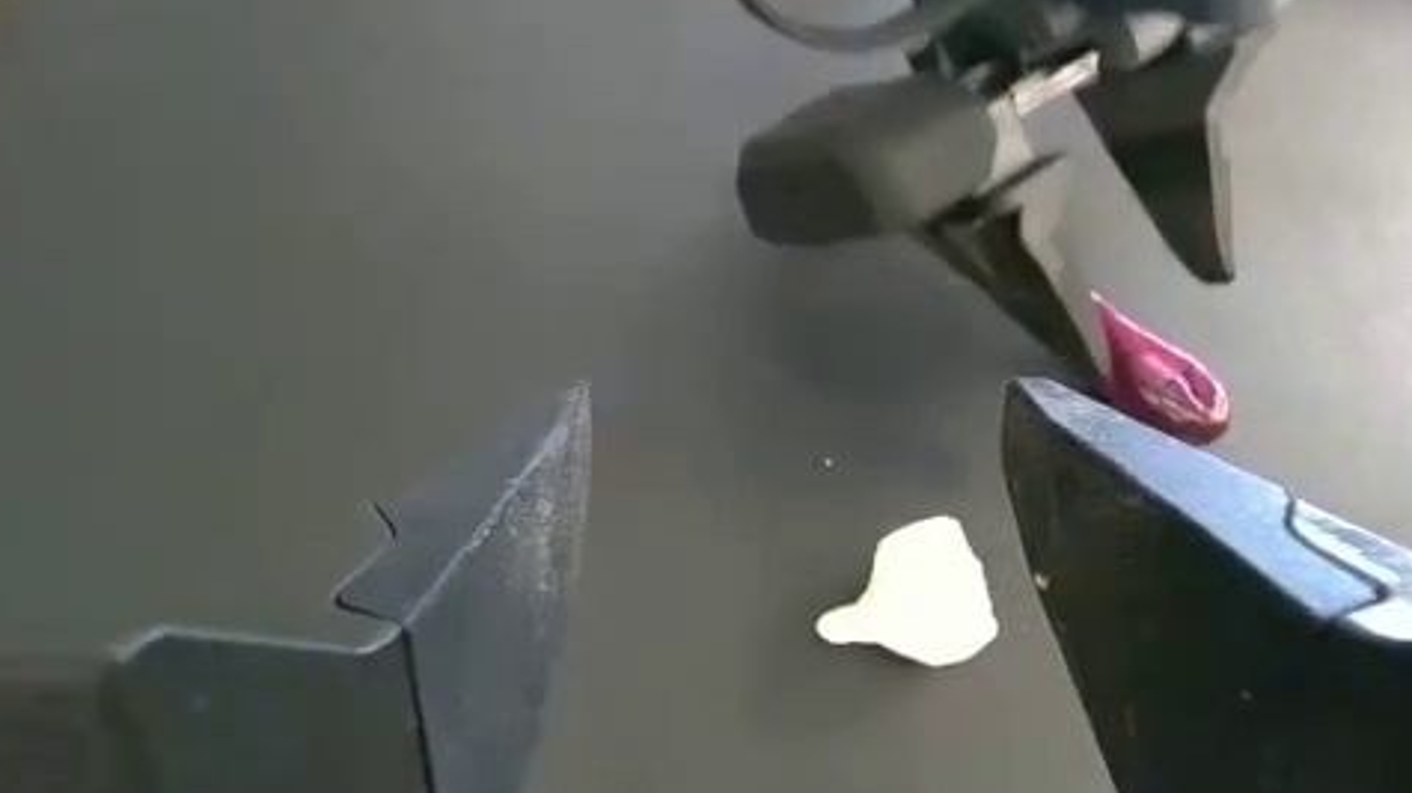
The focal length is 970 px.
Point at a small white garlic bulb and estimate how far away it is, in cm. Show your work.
Location: (923, 616)
Edge pixels: (819, 622), (986, 581)
Size in the image = √((986 − 819)² + (622 − 581)²) = 172 px
Physical size ≈ 4.4 cm
Distance = focal length × physical size ÷ size in the image = 970 × 4.4 ÷ 172 = 24.8 cm
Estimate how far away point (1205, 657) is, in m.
0.068
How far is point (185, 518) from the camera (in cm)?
24.5
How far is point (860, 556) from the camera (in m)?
0.266
